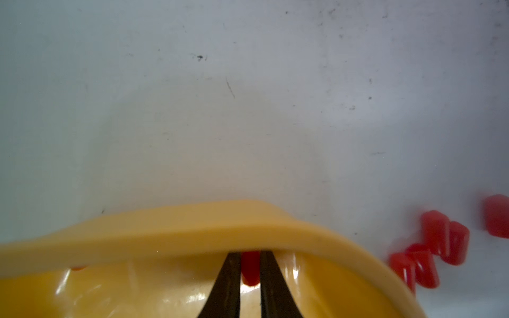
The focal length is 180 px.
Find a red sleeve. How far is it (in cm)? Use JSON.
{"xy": [250, 271], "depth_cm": 9.2}
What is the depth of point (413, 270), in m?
0.11
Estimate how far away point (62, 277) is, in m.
0.09
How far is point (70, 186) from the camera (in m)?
0.10
